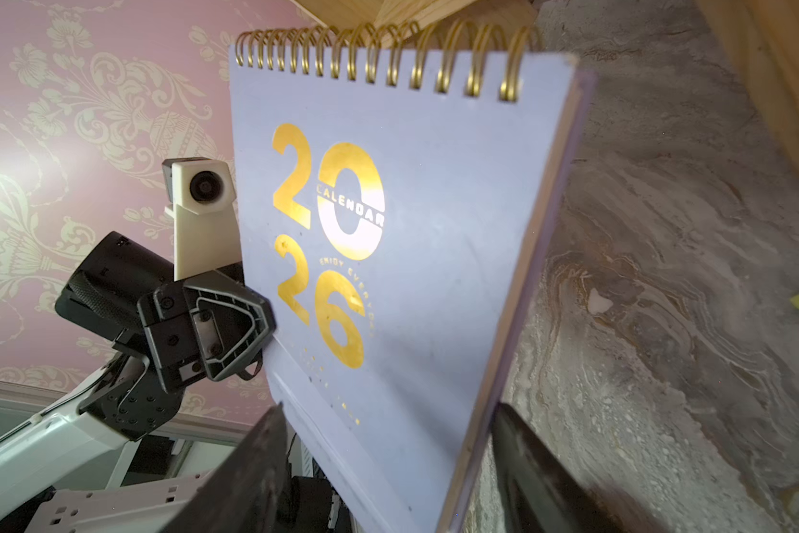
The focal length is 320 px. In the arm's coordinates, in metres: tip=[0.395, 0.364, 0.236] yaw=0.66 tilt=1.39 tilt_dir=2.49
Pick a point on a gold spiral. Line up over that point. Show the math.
Gold spiral: pixel (260, 47)
Going straight down, the gripper lands at: (430, 436)
Offset right in the image ≈ 0.022 m (as if seen from straight overhead; perspective puts the point's pixel left of the landing spot)
Offset up in the image ≈ 0.103 m
Image right, in the arm's axes = (cos(yaw), sin(yaw)) = (cos(0.66), sin(0.66)) = (0.790, 0.613)
Image up, in the arm's axes = (-sin(yaw), cos(yaw)) = (-0.613, 0.790)
Move = offset right × image right + offset up × image up = 0.022 × (0.790, 0.613) + 0.103 × (-0.613, 0.790) = (-0.046, 0.095) m
Goal = tip + move = (0.395, 0.364) + (-0.046, 0.095) = (0.349, 0.459) m
Distance to move = √((-0.046)² + 0.095²) = 0.106 m
Lined up before moving (within 0.02 m)? 0.106 ≥ 0.02, so no
